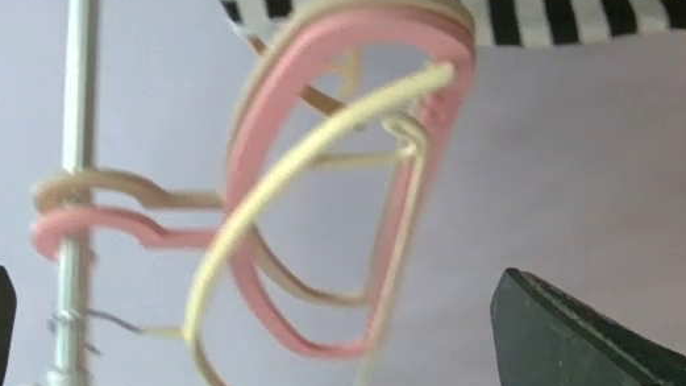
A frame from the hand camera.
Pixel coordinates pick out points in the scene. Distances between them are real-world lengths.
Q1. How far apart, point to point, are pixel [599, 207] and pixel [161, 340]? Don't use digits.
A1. Four hundred thirty-eight millimetres

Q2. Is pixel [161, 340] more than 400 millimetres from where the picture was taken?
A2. Yes

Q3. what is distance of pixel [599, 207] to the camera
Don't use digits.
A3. Eight hundred forty-nine millimetres

